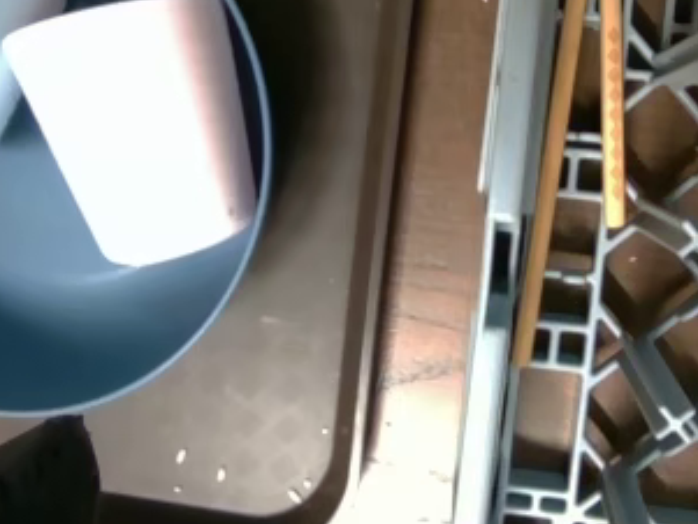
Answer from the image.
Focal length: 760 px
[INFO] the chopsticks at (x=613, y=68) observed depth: 23 centimeters
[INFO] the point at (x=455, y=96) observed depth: 29 centimeters
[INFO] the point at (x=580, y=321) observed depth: 28 centimeters
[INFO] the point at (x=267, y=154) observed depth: 26 centimeters
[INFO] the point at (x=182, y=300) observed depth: 30 centimeters
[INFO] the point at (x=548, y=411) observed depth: 30 centimeters
